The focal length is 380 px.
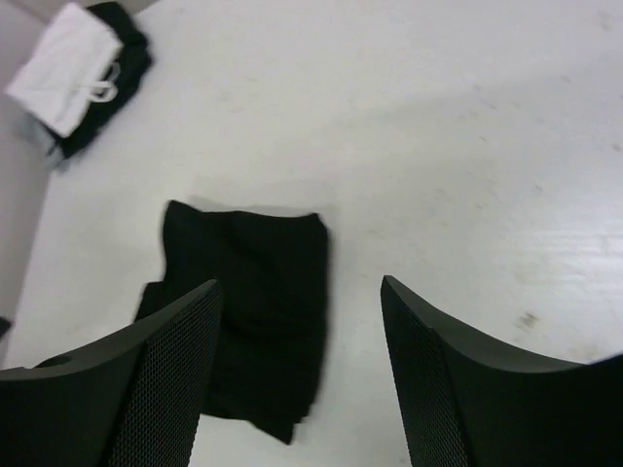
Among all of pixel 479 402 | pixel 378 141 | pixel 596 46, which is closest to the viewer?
pixel 479 402

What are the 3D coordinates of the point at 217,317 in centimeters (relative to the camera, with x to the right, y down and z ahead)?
(-3.6, 3.0, 14.3)

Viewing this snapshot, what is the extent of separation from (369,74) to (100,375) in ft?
1.020

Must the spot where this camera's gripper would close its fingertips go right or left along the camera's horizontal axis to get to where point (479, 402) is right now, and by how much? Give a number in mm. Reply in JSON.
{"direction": "right", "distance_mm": 32}

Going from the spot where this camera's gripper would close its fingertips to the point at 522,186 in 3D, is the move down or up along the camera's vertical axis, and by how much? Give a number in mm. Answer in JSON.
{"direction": "up", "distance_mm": 51}

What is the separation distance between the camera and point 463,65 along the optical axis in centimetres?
27.4

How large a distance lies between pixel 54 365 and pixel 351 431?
23.0 cm

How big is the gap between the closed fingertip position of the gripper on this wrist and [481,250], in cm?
14.4

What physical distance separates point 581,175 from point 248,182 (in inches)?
10.48

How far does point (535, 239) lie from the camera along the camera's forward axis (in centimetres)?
22.5

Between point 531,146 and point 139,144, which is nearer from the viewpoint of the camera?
point 531,146

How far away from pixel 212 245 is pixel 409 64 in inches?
8.85

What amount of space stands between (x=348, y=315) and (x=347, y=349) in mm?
24

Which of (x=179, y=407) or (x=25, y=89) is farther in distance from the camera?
(x=25, y=89)

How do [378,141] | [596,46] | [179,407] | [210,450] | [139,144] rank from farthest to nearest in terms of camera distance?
1. [139,144]
2. [210,450]
3. [378,141]
4. [596,46]
5. [179,407]

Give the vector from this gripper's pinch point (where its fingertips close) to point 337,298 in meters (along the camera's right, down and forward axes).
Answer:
(0.023, 0.027, 0.141)

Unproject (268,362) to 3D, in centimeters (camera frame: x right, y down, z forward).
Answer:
(-3.5, 9.7, 29.6)

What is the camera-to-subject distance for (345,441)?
26.2 cm

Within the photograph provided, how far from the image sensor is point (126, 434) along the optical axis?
7.5 cm

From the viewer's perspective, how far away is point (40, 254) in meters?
0.608

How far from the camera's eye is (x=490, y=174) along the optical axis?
248 mm

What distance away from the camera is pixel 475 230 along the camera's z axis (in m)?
0.245

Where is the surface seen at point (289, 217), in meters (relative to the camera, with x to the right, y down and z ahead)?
(-0.019, -0.016, 0.312)

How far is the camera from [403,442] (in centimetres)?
24.1

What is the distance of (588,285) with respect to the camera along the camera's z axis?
20.6cm

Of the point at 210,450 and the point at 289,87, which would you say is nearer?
the point at 210,450

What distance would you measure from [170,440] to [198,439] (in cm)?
27.9
